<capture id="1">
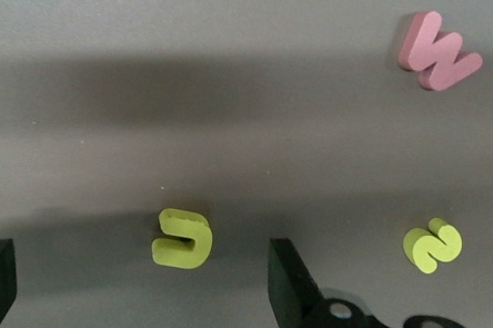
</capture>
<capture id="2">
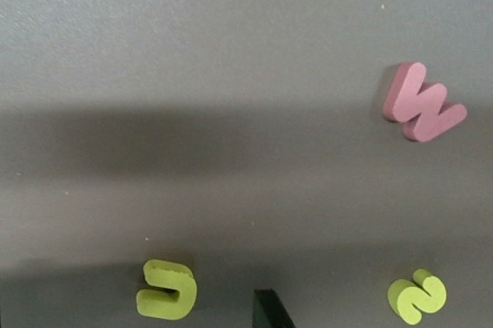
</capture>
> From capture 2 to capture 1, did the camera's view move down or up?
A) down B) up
A
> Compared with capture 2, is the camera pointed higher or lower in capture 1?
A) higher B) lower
B
